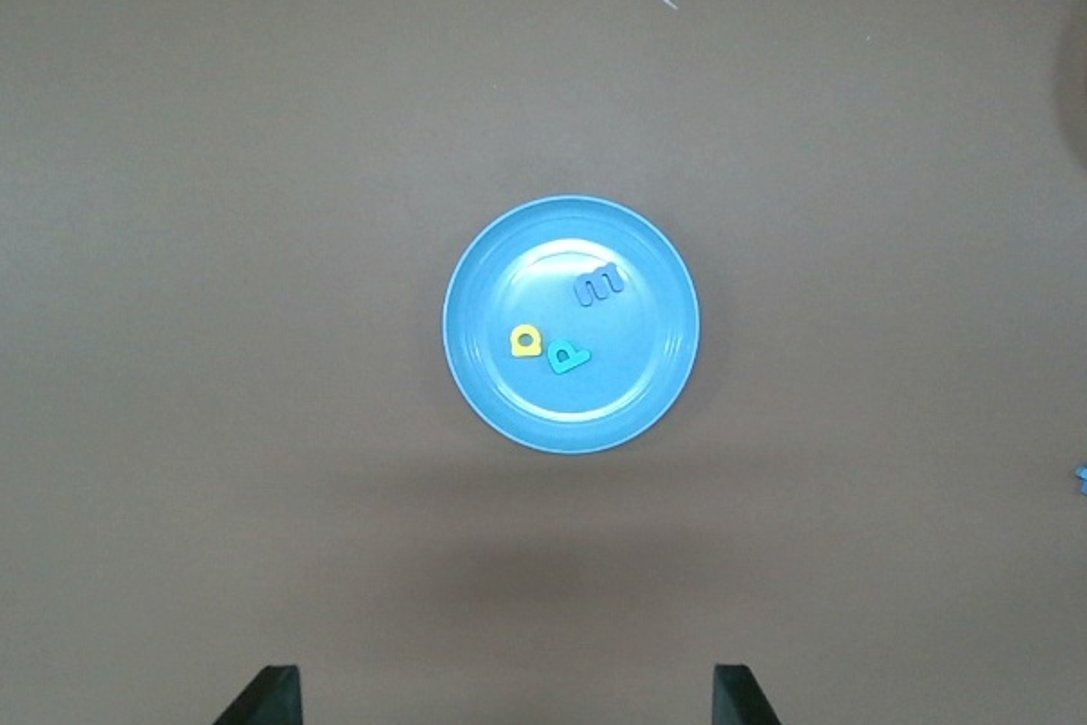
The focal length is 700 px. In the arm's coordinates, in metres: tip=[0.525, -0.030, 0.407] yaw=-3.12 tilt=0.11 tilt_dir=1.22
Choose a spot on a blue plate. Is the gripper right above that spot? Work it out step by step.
Blue plate: pixel (570, 305)
Spot straight below the gripper: (560, 399)
Offset right in the image ~ 0.009 m
Offset up in the image ~ 0.075 m
Image right, in the arm's axes = (cos(yaw), sin(yaw)) = (cos(-3.12), sin(-3.12)) = (-1.000, -0.022)
Image up, in the arm's axes = (-sin(yaw), cos(yaw)) = (0.022, -1.000)
Move = offset right * image right + offset up * image up = 0.009 * (-1.000, -0.022) + 0.075 * (0.022, -1.000) = (-0.007, -0.075) m
New position = tip + move = (0.525, -0.030) + (-0.007, -0.075) = (0.518, -0.105) m
Distance to move = sqrt((-0.007)**2 + (-0.075)**2) = 0.075 m
Lined up (within 0.02 m)? 0.075 >= 0.02, so no
